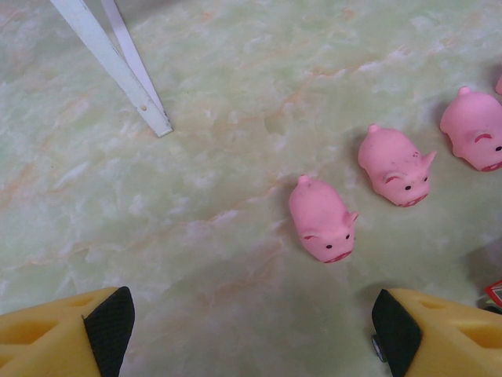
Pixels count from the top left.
Is the pig's width under 1.6 cm?
no
Could you tell me how long the pig is in the real world?
At full length, the pig measures close to 5 cm.
